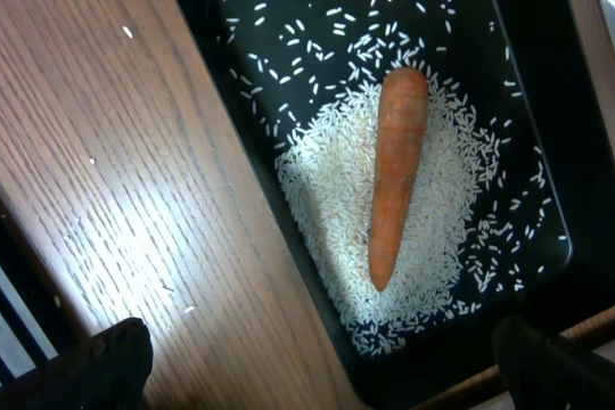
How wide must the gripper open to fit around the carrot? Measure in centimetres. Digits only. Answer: 2.2
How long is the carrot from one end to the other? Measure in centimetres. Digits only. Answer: 12.0
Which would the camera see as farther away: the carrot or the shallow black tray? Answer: shallow black tray
